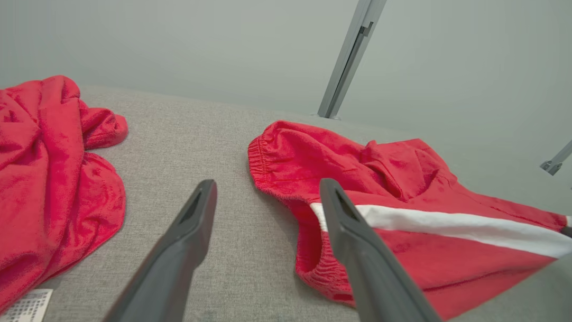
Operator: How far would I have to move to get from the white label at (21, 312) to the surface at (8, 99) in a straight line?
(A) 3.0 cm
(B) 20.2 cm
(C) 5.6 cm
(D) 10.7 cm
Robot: (B)
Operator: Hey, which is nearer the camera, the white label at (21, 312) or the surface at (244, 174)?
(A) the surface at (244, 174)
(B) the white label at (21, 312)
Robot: (B)
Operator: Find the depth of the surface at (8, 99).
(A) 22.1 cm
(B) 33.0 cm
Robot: (A)
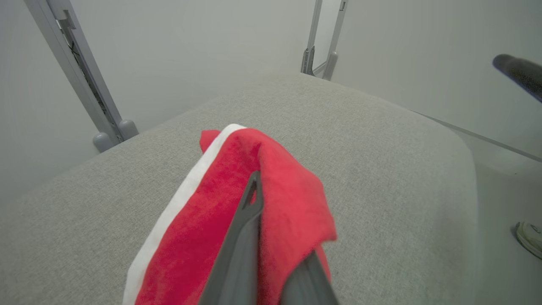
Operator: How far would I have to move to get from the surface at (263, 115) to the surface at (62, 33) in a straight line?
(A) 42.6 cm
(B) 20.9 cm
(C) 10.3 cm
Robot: (A)
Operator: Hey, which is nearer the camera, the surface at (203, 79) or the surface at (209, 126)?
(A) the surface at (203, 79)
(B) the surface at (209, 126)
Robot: (B)
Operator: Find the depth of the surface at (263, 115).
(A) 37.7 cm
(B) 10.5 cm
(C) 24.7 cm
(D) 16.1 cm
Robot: (A)
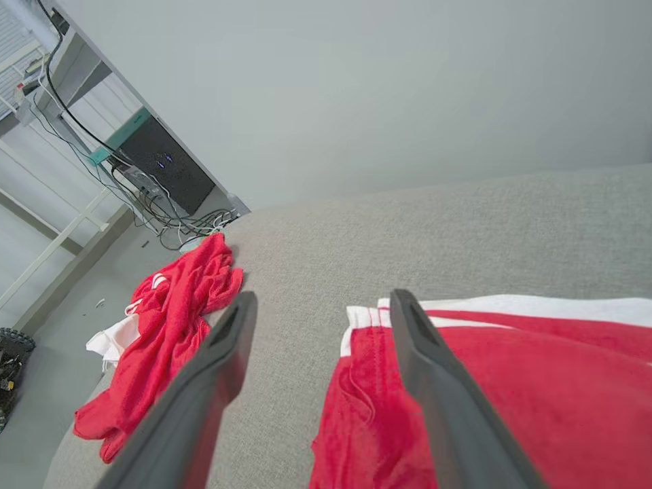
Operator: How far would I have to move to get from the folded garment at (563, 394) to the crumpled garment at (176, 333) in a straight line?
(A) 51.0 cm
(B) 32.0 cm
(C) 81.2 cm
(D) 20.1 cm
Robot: (B)
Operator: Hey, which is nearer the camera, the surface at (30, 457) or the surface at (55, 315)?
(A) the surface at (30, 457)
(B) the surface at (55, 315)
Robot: (A)
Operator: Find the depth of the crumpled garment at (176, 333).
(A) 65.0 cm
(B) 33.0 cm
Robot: (B)
